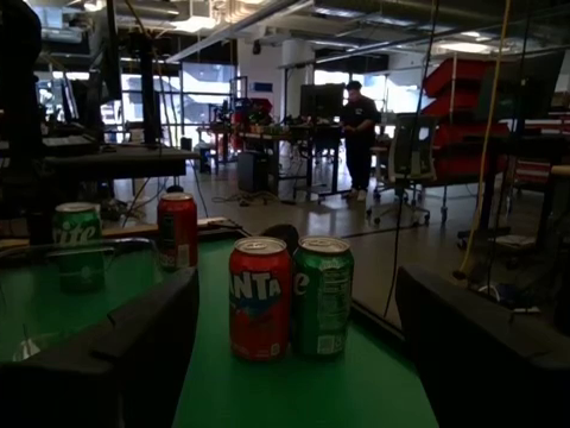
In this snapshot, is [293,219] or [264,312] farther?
[293,219]

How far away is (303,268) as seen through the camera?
397 mm

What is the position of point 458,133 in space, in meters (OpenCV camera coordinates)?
(1.560, -0.723, 3.630)

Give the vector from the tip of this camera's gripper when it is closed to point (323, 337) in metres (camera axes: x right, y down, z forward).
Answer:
(0.038, 0.109, 0.298)

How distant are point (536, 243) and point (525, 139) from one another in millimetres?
805

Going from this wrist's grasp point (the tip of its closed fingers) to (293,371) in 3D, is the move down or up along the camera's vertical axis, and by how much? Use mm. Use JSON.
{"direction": "down", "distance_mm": 143}

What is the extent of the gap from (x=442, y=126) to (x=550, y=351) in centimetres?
389.5

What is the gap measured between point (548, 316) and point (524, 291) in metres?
0.197

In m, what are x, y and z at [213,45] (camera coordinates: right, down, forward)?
(-0.994, -2.309, 5.250)

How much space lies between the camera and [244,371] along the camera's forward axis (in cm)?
39.5

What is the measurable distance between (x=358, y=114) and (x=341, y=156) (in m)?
0.937

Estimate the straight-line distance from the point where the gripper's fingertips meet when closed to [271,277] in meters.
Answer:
0.278

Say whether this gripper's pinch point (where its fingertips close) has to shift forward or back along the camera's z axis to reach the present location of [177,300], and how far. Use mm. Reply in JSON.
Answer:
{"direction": "back", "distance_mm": 26}

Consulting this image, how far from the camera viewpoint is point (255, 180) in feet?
16.098

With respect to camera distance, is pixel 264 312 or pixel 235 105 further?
pixel 235 105

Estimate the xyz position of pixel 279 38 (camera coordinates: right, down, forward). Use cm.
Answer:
(-8.5, -244.0, 540.5)

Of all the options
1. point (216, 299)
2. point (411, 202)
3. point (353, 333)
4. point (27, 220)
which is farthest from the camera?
point (411, 202)

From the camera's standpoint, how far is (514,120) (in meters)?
3.021

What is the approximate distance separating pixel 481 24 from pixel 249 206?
12.494 feet

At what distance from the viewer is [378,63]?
5615 millimetres

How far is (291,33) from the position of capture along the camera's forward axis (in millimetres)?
5397

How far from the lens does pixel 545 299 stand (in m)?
2.517

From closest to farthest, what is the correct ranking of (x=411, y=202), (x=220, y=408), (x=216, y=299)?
(x=220, y=408), (x=216, y=299), (x=411, y=202)

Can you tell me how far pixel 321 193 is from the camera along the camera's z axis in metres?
4.923

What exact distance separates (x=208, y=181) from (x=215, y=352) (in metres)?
4.953

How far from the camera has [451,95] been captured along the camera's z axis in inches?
138.06

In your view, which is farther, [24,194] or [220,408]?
[24,194]
